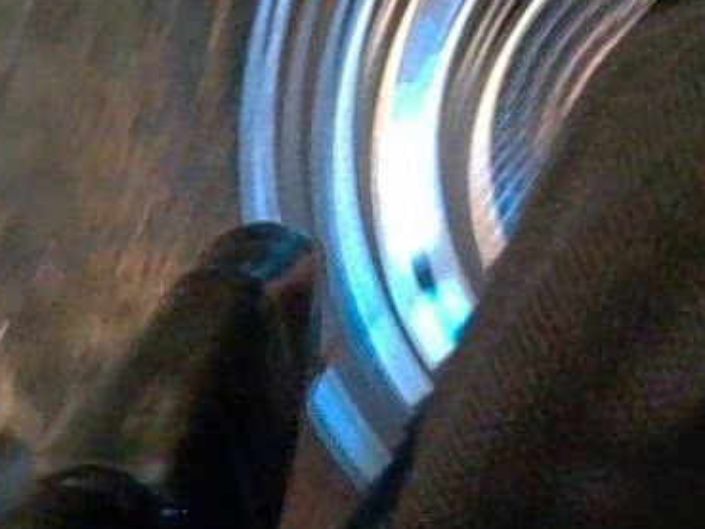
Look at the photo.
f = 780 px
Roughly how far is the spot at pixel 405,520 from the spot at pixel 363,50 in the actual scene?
451mm
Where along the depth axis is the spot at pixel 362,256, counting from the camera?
522mm
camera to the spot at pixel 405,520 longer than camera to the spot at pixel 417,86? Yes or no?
no
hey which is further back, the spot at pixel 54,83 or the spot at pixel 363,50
the spot at pixel 363,50
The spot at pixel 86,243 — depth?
421mm
